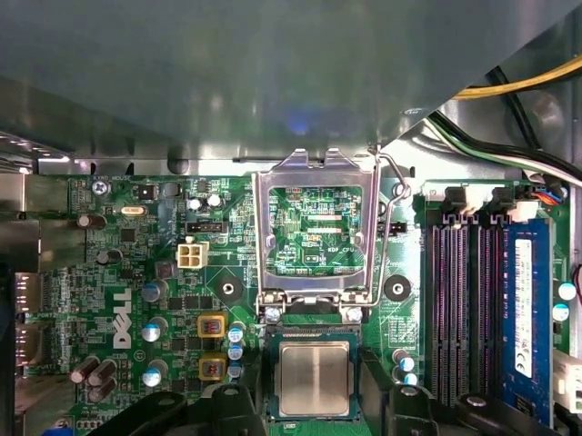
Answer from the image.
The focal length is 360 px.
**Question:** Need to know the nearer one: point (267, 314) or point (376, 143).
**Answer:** point (376, 143)

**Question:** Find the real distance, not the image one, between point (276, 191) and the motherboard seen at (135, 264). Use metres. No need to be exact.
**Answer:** approx. 0.07 m

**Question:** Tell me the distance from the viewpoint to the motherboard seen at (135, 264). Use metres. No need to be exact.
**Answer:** approx. 0.16 m

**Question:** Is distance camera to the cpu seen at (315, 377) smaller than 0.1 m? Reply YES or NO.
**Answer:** NO

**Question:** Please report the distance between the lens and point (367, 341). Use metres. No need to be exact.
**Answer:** approx. 0.16 m

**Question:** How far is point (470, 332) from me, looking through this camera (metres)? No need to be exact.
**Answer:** approx. 0.16 m

